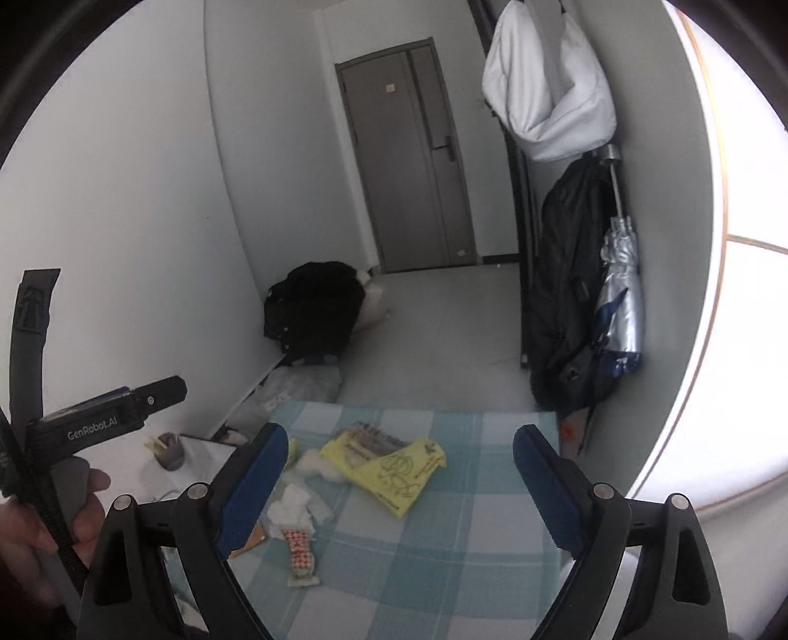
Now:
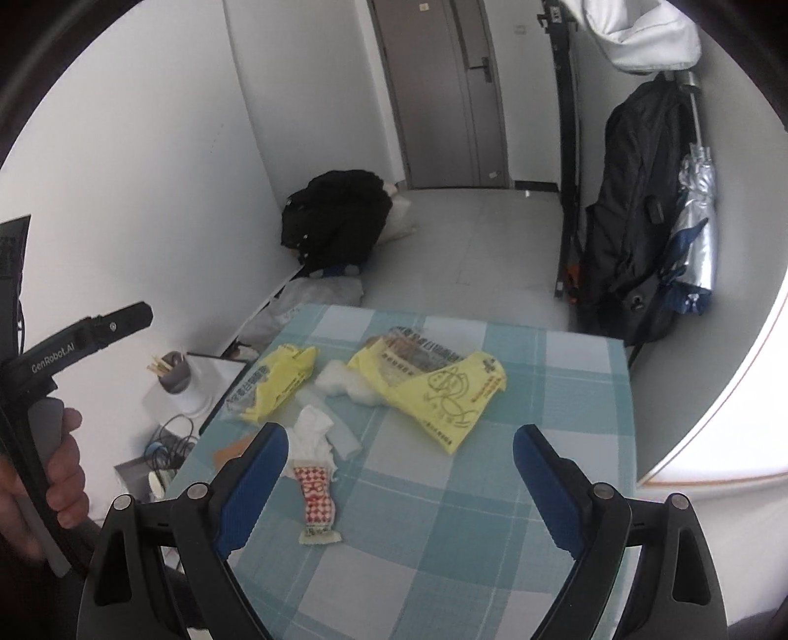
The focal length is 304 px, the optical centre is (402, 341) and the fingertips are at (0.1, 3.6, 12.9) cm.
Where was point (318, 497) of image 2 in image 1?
[301, 551]
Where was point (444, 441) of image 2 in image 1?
[393, 508]
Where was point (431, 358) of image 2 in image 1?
[383, 446]
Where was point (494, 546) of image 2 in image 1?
[437, 583]
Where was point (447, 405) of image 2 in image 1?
[396, 481]
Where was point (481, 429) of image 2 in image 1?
[425, 497]
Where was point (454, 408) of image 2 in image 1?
[401, 483]
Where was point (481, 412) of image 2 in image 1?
[424, 484]
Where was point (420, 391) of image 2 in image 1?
[375, 471]
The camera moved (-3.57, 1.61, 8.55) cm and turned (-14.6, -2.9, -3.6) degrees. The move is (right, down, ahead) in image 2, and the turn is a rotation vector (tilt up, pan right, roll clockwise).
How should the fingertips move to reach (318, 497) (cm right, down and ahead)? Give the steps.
In image 1: (301, 551)
Lens distortion: too large to triangulate
Depth by eye ≈ 21.8 cm
Right of the camera ≈ -6.8 cm
Down from the camera ≈ 12.7 cm
From the fingertips = (right, down, depth) - fingertips = (-6.8, 12.7, 21.8) - (0.1, 3.6, 12.9) = (-6.9, 9.1, 8.9) cm
Between the fingers? no
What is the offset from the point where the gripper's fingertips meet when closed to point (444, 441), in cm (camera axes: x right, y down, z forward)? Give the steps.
In image 1: (393, 508)
Lens distortion: too large to triangulate
Depth by eye ≈ 22.9 cm
Right of the camera ≈ 3.3 cm
Down from the camera ≈ 7.9 cm
From the fingertips = (right, down, depth) - fingertips = (3.3, 7.9, 22.9) - (0.1, 3.6, 12.9) = (3.2, 4.3, 10.0) cm
Between the fingers? no
